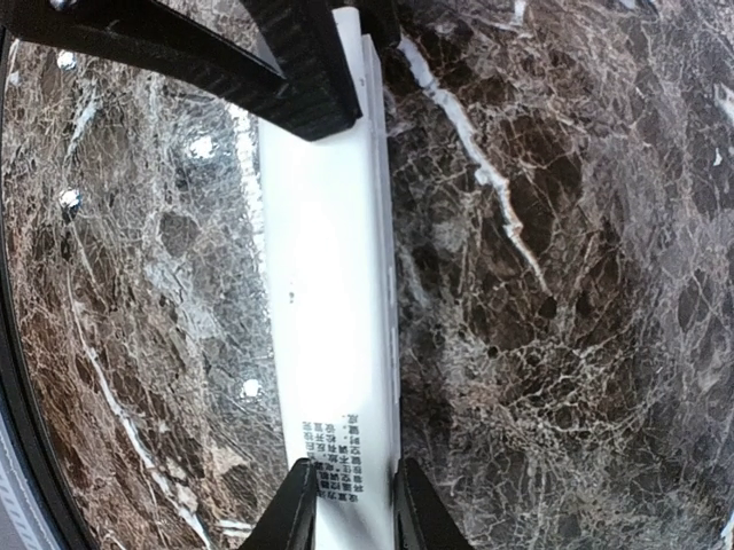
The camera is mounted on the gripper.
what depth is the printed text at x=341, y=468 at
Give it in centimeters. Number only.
9.2

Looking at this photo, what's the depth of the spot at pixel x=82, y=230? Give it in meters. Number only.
0.138

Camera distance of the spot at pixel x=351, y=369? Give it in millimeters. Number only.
90

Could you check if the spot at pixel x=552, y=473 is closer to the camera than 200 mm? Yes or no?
yes

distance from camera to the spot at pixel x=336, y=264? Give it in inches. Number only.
3.5

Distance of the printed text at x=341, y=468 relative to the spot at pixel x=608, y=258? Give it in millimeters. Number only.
95

